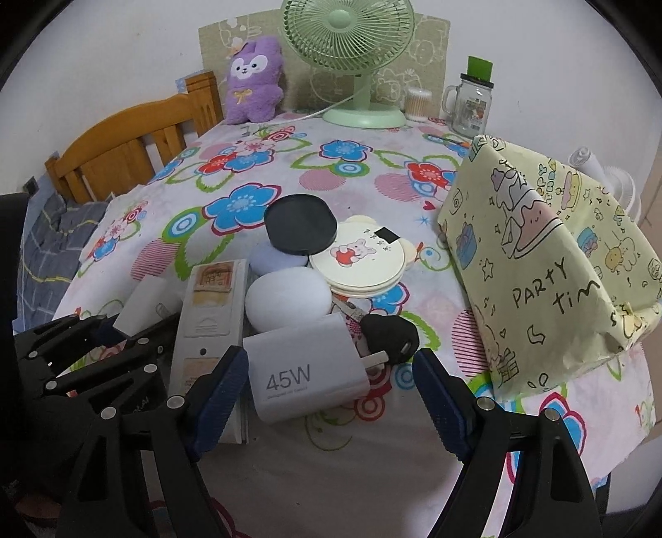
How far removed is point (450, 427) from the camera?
67mm

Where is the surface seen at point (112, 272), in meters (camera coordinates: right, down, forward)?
(-0.229, -0.012, 0.197)

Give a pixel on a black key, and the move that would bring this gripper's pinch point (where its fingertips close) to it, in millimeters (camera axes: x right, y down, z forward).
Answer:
(389, 335), offset (35, -5, 20)

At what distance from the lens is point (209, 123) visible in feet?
1.658

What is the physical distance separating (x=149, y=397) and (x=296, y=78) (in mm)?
654

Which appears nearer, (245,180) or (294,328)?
(294,328)

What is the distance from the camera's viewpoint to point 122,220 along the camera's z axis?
0.831 ft

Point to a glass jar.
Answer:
(471, 103)

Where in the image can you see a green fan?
[351,49]

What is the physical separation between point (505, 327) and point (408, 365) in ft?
0.203

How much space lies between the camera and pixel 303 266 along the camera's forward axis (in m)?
0.184

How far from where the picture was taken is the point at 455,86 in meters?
0.404

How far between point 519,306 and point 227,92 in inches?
24.66

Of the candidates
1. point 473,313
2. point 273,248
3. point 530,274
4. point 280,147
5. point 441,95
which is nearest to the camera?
point 530,274

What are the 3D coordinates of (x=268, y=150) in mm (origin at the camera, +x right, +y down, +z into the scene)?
(-91, -201, 341)

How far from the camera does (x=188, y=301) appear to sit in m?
0.149

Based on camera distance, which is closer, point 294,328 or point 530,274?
point 530,274

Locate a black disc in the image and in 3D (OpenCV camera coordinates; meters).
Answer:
[300, 227], at (-0.023, -0.044, 0.197)

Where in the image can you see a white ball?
[287,298]

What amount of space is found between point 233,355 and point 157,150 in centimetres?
82.1

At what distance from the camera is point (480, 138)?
0.130m

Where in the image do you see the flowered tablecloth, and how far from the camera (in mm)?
[248, 207], 244 mm

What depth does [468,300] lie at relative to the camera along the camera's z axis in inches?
6.66
